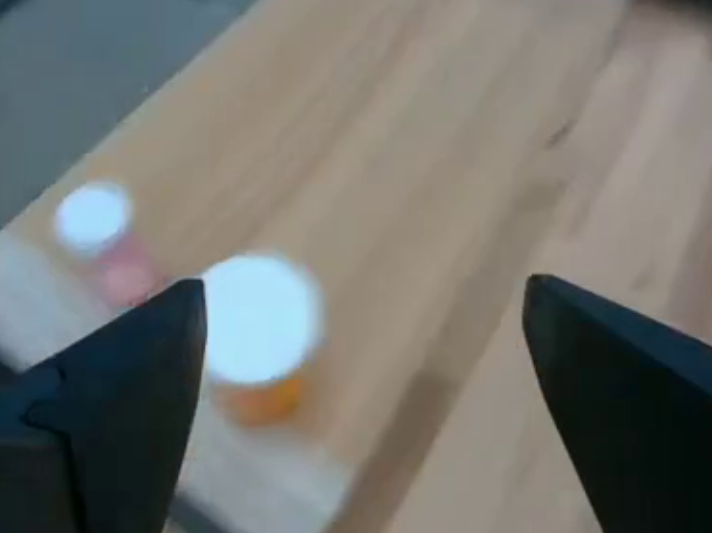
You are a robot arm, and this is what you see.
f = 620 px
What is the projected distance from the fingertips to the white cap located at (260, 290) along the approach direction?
0.088 m
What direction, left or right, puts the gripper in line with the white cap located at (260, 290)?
left
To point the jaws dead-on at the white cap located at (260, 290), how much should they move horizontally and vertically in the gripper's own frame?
left: 0.026 m, down: 0.044 m
